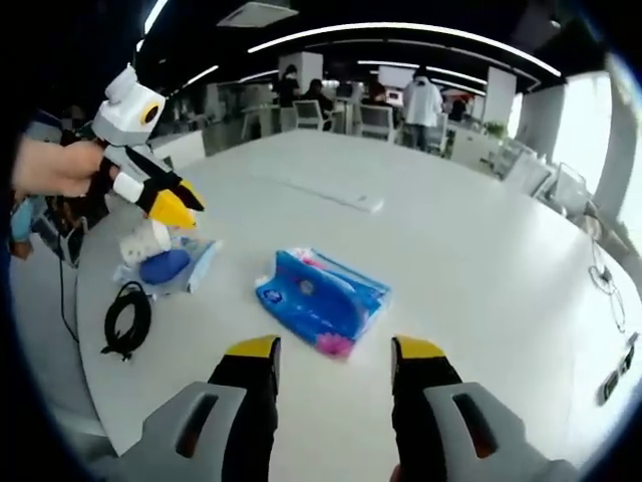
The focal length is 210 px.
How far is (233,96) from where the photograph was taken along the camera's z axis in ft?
11.41

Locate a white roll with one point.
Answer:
[143,239]

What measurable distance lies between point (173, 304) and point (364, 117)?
2.73 meters

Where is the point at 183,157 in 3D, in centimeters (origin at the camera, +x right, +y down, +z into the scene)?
(-147.3, -86.8, 157.9)

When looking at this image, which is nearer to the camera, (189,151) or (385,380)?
(385,380)

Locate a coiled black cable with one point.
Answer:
(127, 318)

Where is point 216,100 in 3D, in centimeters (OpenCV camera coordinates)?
(-252.6, -313.3, 330.4)

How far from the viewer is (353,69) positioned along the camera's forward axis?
278.9 centimetres

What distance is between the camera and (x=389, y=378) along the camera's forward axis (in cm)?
17.1

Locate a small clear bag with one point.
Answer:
[201,263]

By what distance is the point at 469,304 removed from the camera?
0.763 feet

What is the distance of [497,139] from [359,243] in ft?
10.44

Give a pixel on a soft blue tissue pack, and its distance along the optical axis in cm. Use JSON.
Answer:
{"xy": [322, 299], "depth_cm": 22.5}

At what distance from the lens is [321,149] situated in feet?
2.42

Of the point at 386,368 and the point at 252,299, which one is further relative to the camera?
the point at 252,299

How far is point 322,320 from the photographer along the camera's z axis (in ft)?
0.69

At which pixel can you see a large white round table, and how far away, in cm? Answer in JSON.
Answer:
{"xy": [471, 251], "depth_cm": 31.4}

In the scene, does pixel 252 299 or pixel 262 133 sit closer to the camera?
pixel 252 299

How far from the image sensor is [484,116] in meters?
3.13

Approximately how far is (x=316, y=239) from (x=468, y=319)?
0.815ft

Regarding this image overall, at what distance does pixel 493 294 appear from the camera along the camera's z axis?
243 millimetres

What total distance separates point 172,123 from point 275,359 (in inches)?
190.51
